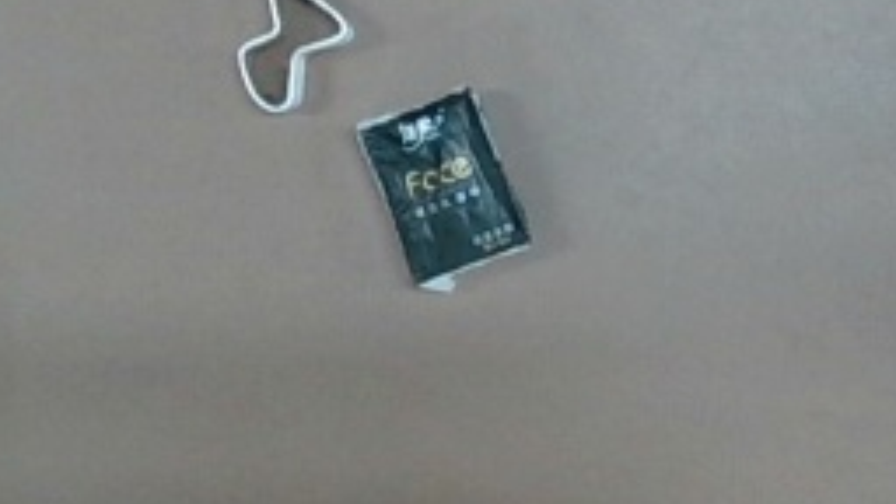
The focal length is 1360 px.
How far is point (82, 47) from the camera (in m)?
0.603
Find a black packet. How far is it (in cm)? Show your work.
Position in the image: (442, 197)
Endpoints: (413, 108), (477, 268)
Apparent span = √((477 − 413)² + (268 − 108)²) = 172 px
Real span ≈ 7.3 cm
Depth = focal length × real span / apparent span = 1360 × 7.3 / 172 = 57.7 cm
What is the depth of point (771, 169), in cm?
60.3
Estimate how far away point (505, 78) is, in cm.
60.1
